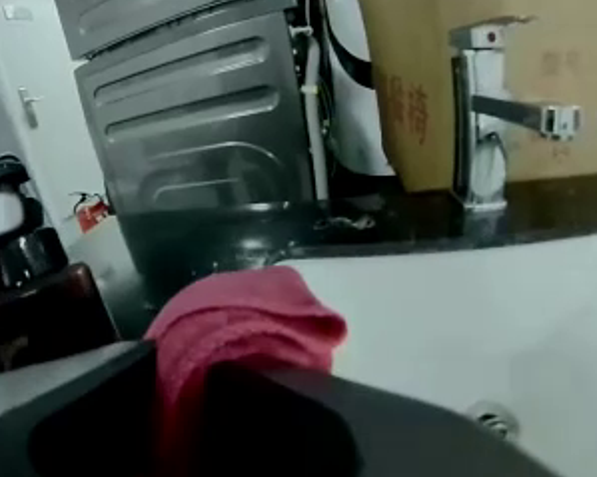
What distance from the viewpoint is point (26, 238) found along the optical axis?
114mm

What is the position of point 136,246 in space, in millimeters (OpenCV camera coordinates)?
(-189, 13, 325)

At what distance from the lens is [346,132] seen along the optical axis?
3.997 ft

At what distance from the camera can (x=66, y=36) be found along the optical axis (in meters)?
0.444

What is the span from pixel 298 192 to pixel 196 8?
42.0 cm

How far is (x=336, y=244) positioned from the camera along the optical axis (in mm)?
293

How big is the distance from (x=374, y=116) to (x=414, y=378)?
1093 mm

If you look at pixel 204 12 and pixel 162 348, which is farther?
pixel 204 12

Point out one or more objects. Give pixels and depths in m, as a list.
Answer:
- dispenser (46, 316): 0.107 m

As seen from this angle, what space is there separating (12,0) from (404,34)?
105.44 inches

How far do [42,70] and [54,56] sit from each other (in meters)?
0.209

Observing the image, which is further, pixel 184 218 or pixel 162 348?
pixel 184 218

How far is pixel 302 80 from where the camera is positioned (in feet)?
1.795

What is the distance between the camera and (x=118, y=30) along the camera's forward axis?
453 mm

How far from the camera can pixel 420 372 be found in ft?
0.617

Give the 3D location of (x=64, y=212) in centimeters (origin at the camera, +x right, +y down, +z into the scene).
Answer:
(-177.0, -16.6, 184.3)

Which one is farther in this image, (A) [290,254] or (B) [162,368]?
(A) [290,254]

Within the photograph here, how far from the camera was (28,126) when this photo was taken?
4.753ft
